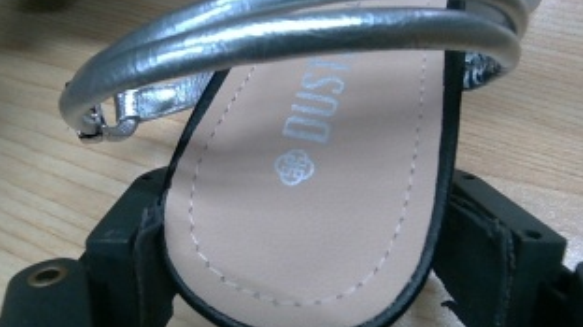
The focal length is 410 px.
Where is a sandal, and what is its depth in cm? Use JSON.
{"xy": [311, 170], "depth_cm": 7.8}
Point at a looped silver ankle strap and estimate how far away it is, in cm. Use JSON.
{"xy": [245, 27], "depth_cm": 5.5}
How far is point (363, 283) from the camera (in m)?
0.067
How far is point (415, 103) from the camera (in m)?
0.078
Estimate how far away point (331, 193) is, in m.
0.075
